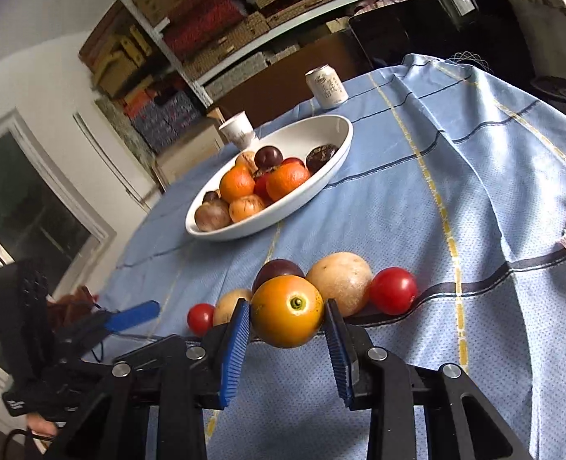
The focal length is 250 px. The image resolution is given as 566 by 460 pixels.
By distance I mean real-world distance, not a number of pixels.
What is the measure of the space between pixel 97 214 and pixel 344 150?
1555 mm

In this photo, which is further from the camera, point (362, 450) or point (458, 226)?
point (458, 226)

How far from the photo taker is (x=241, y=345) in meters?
0.09

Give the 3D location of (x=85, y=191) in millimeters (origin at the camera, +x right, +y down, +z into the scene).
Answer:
(-1195, -247, 1188)

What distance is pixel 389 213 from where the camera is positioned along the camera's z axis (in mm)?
196

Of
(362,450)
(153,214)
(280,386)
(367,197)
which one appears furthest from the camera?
(153,214)

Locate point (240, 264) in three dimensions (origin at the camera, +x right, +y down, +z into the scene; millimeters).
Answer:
(-44, 35, 257)

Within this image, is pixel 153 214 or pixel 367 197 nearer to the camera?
pixel 367 197

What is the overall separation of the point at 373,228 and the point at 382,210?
0.83 inches

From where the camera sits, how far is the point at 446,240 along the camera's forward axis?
13.7cm

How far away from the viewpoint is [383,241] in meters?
0.18

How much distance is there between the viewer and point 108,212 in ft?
4.30

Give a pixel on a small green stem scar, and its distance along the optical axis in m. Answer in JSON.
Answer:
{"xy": [296, 302], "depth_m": 0.112}

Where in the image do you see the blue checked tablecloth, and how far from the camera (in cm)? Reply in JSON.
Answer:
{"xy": [492, 191], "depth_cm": 14.3}

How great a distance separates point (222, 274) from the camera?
0.26m

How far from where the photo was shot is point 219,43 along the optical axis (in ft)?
3.52

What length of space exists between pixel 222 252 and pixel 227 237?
39 mm

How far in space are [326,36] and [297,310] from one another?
4.531ft

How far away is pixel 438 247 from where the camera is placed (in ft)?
0.46
